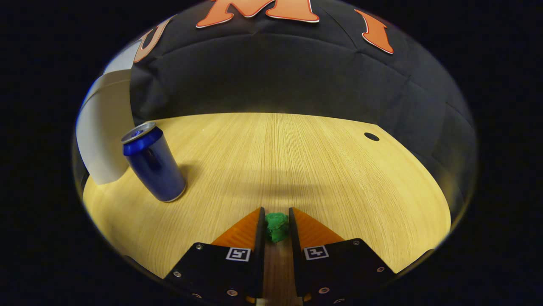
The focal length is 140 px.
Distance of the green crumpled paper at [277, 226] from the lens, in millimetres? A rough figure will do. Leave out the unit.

121

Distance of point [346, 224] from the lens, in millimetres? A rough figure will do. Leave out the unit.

144

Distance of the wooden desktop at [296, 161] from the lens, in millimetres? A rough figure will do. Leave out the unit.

257

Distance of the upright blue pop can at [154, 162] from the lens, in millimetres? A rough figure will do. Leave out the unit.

122

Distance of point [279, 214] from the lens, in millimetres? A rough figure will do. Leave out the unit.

137

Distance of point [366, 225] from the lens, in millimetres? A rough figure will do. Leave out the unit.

136

